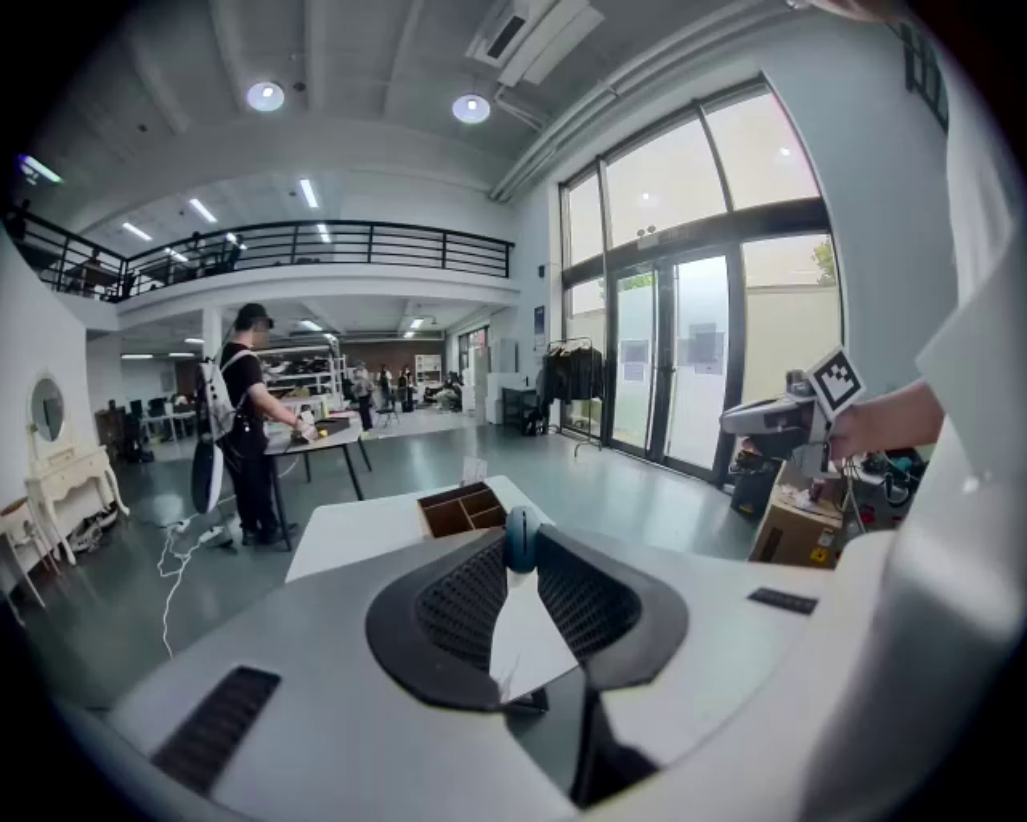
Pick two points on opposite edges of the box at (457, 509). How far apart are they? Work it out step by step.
Real size ≈ 19.9 cm
Edge pixels: (423, 517), (499, 501)
Size in pixels = √((499 − 423)² + (517 − 501)²) = 78 px
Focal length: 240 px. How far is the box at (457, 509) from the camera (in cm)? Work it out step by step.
Distance from the camera = focal length × real size ÷ size in pixels = 240 × 19.9 ÷ 78 = 61.2 cm
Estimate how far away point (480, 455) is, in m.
3.255
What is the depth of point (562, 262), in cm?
368.2
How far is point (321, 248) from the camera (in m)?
2.889
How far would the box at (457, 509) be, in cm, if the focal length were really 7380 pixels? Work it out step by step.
Distance from the camera = focal length × real size ÷ size in pixels = 7380 × 19.9 ÷ 78 = 1882.8 cm
